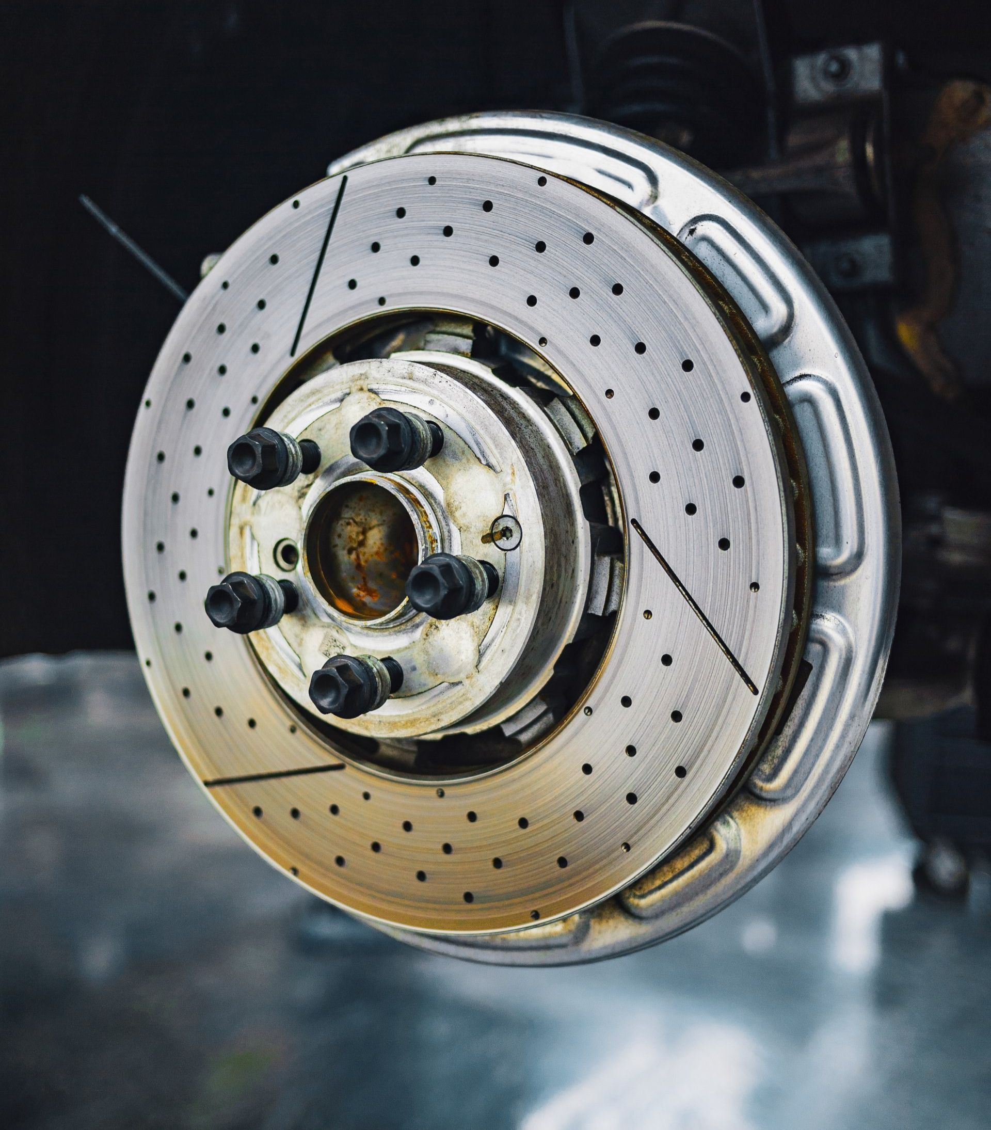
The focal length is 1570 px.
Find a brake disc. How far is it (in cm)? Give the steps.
Pixel: (564, 521)
Opposite edges: (476, 121), (564, 961)
Span in the image = sqrt((564 - 476)**2 + (961 - 121)**2) = 845 px
Real span ~ 39.4 cm
Distance from the camera = focal length * real span / span in the image = 1570 * 39.4 / 845 = 73.2 cm
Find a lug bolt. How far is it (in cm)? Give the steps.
Pixel: (451, 585)
Opposite edges: (406, 591), (498, 580)
Span in the image = sqrt((498 - 406)**2 + (591 - 580)**2) = 93 px
Real span ~ 4.0 cm
Distance from the camera = focal length * real span / span in the image = 1570 * 4.0 / 93 = 67.5 cm
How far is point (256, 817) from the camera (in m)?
0.831
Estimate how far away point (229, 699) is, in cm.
83.2
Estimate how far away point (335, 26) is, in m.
1.005
